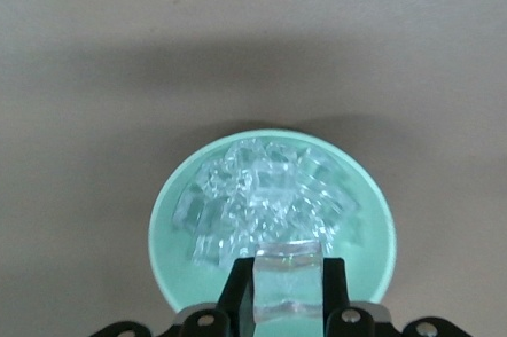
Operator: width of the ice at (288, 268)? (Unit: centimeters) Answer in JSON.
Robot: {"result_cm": 2}
